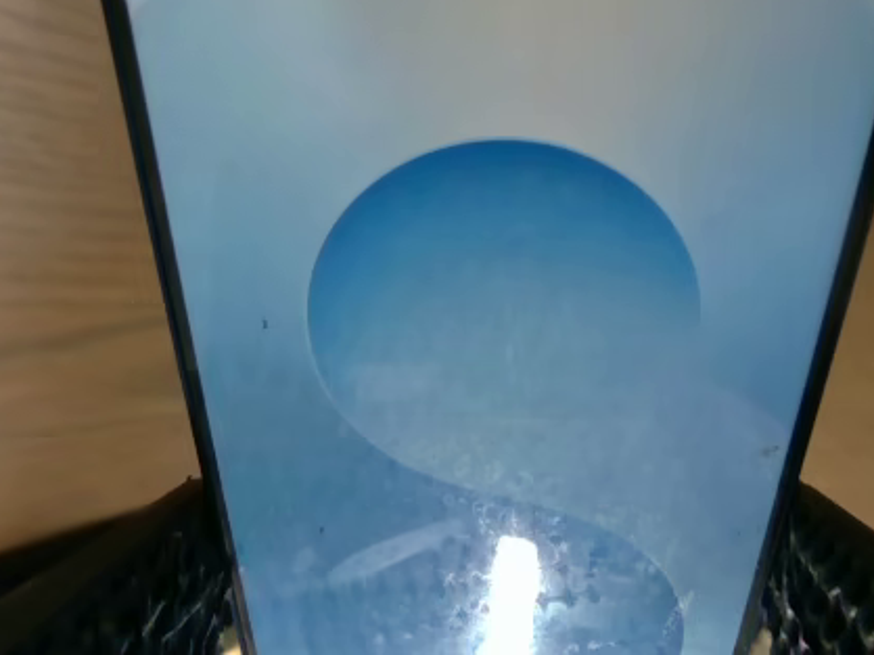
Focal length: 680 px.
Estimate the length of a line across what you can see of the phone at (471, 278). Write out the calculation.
True size ≈ 7.5 cm
Edges: (162, 278), (852, 278)
Size in the image = 852 - 162 = 690 px
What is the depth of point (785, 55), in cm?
6.5
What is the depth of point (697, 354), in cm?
7.9
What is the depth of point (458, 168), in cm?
6.9
